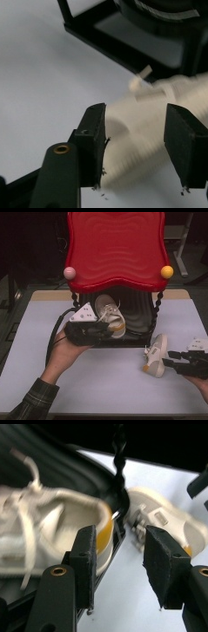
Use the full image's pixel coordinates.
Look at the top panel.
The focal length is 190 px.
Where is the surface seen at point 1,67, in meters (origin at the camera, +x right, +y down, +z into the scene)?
(-0.171, -0.062, 0.325)

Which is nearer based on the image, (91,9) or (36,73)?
(36,73)

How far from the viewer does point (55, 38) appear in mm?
349

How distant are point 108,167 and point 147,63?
0.16 m

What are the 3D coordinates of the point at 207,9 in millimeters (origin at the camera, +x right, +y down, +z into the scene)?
(82, -76, 143)

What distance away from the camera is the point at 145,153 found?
0.423ft

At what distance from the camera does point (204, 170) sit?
6.8cm

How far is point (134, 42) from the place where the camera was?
0.30 meters

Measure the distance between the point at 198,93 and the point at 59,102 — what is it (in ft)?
0.57

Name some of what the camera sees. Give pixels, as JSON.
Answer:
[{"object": "blurred sole", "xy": [176, 100]}]

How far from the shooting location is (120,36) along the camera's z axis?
0.31 metres

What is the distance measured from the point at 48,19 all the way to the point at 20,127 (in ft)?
0.84

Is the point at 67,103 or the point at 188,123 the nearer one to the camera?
the point at 188,123

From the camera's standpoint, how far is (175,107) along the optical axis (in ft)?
0.29

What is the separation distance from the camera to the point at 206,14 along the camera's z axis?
14.2 centimetres

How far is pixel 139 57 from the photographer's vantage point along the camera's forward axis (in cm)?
25.9

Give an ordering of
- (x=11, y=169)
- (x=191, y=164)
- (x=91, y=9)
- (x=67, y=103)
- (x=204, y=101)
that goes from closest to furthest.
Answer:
1. (x=191, y=164)
2. (x=204, y=101)
3. (x=11, y=169)
4. (x=67, y=103)
5. (x=91, y=9)

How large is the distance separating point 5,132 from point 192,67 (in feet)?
0.76
